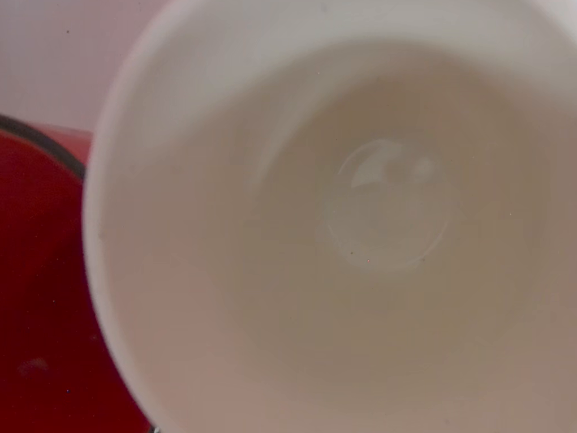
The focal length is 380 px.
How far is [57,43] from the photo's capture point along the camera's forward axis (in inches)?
7.05

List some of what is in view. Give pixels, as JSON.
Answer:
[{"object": "white mug", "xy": [373, 206]}]

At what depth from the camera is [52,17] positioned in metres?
0.179

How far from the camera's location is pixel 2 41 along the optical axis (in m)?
0.186

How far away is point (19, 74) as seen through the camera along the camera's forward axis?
18.5cm
